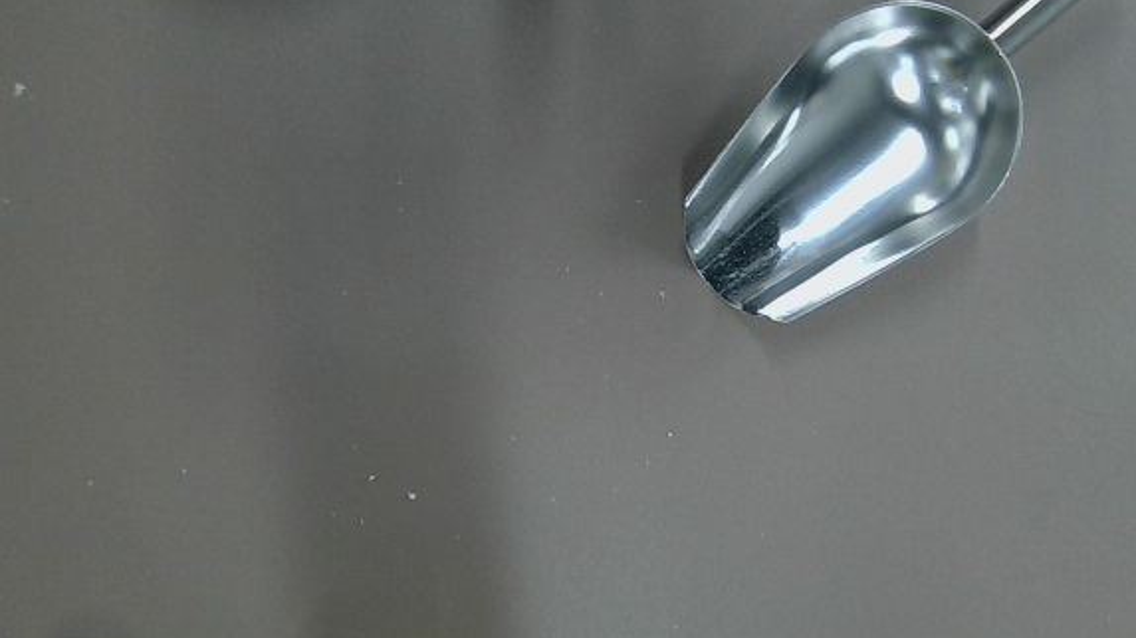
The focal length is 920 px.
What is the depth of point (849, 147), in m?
0.385
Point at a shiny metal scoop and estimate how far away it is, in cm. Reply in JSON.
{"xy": [863, 155], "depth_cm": 38.6}
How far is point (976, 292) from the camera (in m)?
0.416
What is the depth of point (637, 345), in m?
0.412
